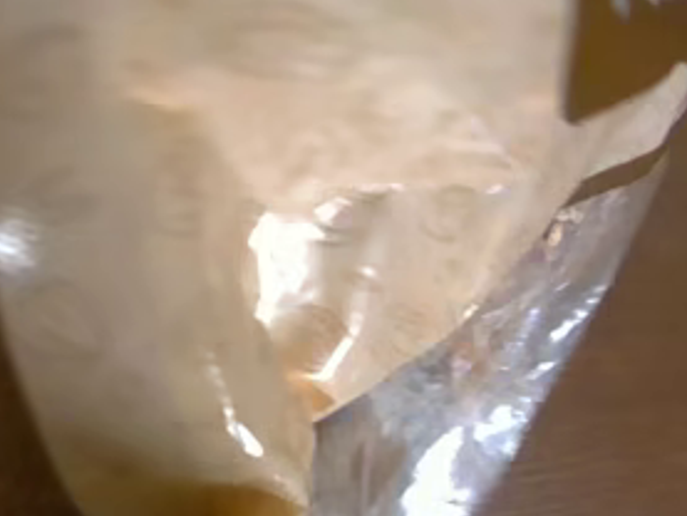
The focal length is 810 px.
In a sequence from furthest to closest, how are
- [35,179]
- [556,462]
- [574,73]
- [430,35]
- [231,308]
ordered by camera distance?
1. [556,462]
2. [574,73]
3. [430,35]
4. [231,308]
5. [35,179]

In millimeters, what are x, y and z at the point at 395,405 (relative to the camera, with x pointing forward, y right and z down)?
(191, 11, 34)

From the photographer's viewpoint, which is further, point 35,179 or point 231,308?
point 231,308

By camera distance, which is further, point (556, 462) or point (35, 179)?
point (556, 462)

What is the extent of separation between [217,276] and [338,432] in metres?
0.054

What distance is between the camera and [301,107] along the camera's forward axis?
155 millimetres

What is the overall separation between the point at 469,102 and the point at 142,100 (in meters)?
0.078

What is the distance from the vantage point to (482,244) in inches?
7.55

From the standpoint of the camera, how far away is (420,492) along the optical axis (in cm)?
20.5

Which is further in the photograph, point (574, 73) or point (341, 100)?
point (574, 73)

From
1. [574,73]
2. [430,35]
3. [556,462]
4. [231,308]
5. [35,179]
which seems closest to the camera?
[35,179]

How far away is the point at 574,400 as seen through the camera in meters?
0.232

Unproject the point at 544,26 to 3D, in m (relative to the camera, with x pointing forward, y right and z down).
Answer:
(0.193, 0.046, -0.054)

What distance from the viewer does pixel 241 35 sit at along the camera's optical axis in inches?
5.70

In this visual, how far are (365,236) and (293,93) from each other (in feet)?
0.110

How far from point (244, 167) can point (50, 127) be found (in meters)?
0.037

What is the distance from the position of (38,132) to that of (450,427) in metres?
0.126

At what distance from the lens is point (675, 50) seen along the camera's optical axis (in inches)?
8.73

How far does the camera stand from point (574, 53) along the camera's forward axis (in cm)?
20.1

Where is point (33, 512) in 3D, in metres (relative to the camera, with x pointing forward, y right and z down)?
(0.146, -0.058, 0.048)

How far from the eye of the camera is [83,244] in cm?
13.5

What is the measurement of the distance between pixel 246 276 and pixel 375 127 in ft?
0.137

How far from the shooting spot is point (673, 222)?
23.9cm
